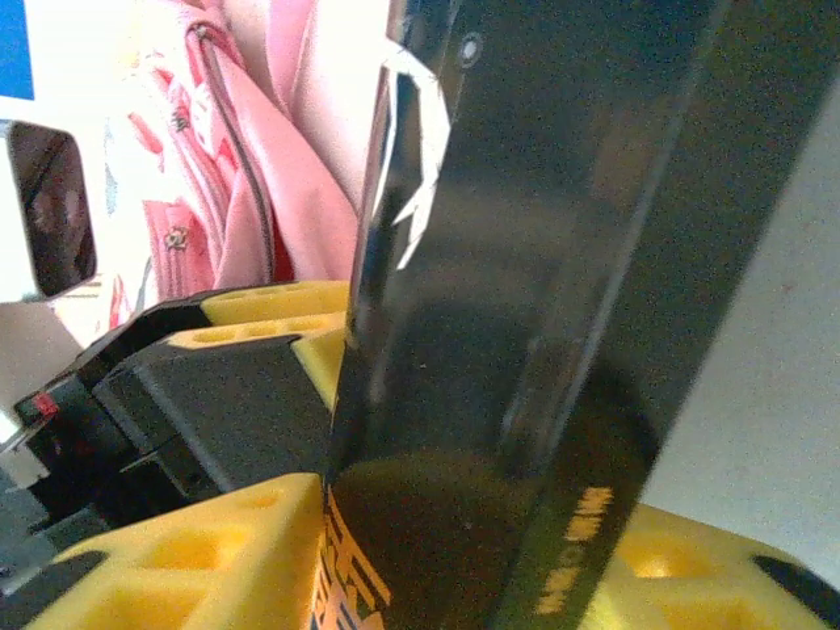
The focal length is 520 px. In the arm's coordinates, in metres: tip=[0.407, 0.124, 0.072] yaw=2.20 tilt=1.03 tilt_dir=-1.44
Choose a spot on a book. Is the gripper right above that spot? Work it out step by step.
Book: at (551, 263)
Going straight down, the gripper lands at: (424, 499)
Gap right in the picture ≈ 0.039 m
Gap up in the picture ≈ 0.041 m
Picture right, in the arm's axes = (cos(yaw), sin(yaw)) = (cos(2.20), sin(2.20)) = (-0.589, 0.808)
Picture up, in the arm's axes = (-sin(yaw), cos(yaw)) = (-0.808, -0.589)
Move = gap right * picture right + gap up * picture up = 0.039 * (-0.589, 0.808) + 0.041 * (-0.808, -0.589) = (-0.056, 0.007) m
Goal = tip + move = (0.407, 0.124) + (-0.056, 0.007) = (0.351, 0.131) m
Distance to move = sqrt((-0.056)^2 + 0.007^2) = 0.056 m
Lined up (within 0.02 m)? 0.056 >= 0.02, so no
